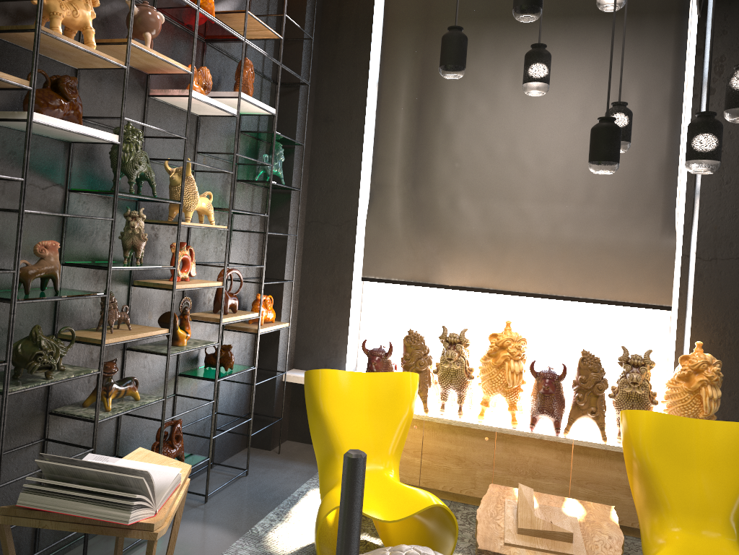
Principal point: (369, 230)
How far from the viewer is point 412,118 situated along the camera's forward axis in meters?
4.85

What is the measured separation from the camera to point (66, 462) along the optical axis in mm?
2212

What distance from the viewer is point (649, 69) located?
4.35 m

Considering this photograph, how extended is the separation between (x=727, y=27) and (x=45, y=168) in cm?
399

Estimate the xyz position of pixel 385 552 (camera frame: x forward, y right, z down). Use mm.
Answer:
(2548, 62, 1281)

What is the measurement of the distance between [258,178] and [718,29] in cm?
320

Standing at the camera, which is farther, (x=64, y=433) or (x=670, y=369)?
(x=670, y=369)

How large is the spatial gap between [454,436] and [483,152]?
1995mm

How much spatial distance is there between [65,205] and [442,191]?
2652mm

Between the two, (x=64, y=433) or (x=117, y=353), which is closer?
(x=64, y=433)

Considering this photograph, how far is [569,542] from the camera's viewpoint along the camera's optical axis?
9.41ft

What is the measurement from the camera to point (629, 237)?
4334mm

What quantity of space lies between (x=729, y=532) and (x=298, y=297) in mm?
3185

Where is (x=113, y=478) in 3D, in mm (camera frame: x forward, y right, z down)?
(2200, -882, 850)

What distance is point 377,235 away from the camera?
4.87 m

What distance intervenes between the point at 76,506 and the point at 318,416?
4.86 feet

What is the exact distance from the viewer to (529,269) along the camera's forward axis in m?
4.52

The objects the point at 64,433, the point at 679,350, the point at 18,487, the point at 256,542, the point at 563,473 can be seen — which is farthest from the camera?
the point at 679,350

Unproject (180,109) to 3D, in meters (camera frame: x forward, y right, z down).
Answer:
(3.68, -1.09, -0.70)

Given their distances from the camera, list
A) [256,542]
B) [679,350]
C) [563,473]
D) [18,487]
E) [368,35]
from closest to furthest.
[18,487] → [256,542] → [563,473] → [679,350] → [368,35]

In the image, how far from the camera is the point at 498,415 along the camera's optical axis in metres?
4.19

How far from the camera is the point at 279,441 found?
468cm

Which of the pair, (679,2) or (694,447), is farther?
(679,2)
